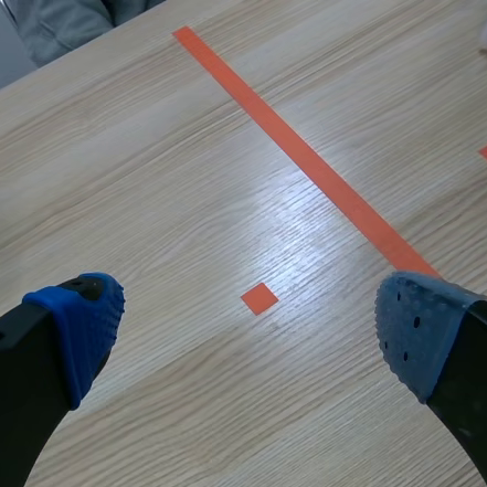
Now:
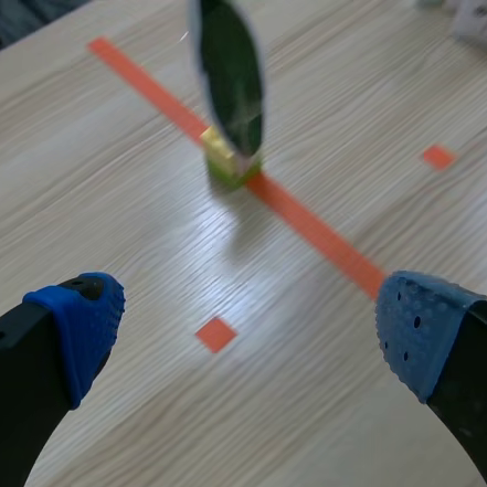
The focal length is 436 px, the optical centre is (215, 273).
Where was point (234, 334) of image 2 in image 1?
[276, 300]
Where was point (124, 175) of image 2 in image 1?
[194, 152]
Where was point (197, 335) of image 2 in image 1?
[242, 297]
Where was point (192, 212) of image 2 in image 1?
[252, 189]
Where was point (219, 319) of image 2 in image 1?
[263, 286]
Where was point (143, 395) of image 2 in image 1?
[189, 344]
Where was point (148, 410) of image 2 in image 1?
[193, 356]
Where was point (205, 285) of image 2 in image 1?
[256, 255]
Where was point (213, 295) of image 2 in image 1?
[261, 264]
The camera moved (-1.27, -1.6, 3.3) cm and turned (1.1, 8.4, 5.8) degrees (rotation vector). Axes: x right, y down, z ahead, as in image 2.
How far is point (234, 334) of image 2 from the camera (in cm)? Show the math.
Match in image 1: (276, 300)
Lens distortion: small
Without the rotation = (276, 300) rotated by (-1.1, -8.4, -5.8) degrees = (215, 305)
Shift in y = 305 - 334 = -29 px
Pixels from centre = 305 - 273 = 32 px
Depth = (focal length * move down - pixels from centre * move ahead) / shift = (436 * (-1.6) - 32 * 3.3) / (-29) = (-697.6 - 105.6) / (-29) = -803.2 / (-29) = 27.7 cm
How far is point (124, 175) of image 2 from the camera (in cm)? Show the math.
Match in image 1: (194, 152)
Lens distortion: small
Without the rotation = (194, 152) rotated by (-1.1, -8.4, -5.8) degrees = (117, 165)
Shift in y = 165 - 175 = -10 px
Pixels from centre = 165 - 273 = -108 px
Depth = (focal length * move down - pixels from centre * move ahead) / shift = (436 * (-1.6) - (-108) * 3.3) / (-10) = (-697.6 - (-356.4)) / (-10) = -341.2 / (-10) = 34.1 cm
